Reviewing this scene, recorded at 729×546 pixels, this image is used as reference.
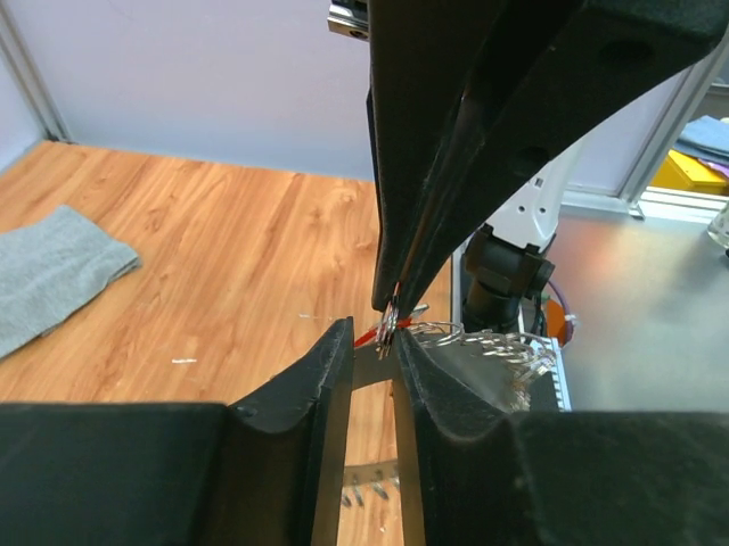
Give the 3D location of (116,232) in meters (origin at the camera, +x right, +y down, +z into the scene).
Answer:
(-0.358, -0.063, 0.620)

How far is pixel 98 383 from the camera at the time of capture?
46.5cm

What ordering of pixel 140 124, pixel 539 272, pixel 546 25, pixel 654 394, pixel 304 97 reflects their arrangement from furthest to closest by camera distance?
pixel 140 124 > pixel 304 97 > pixel 654 394 > pixel 539 272 > pixel 546 25

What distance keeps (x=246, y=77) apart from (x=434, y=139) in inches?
27.62

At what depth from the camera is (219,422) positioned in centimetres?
3.7

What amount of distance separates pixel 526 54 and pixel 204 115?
786 mm

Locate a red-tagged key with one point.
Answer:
(386, 330)

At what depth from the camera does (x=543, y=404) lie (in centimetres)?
48.0

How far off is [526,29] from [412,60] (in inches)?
0.78

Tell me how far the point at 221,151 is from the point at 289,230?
0.898 feet

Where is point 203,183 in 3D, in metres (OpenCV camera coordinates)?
(-0.269, -0.149, 0.708)

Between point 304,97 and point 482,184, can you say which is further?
point 304,97

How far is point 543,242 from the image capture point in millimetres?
426

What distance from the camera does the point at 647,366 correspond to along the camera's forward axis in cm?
52.7

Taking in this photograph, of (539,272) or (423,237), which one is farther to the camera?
(539,272)

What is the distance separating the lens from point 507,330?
0.536 metres

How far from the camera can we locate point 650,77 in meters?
0.071

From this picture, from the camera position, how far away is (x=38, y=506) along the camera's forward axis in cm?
3.0
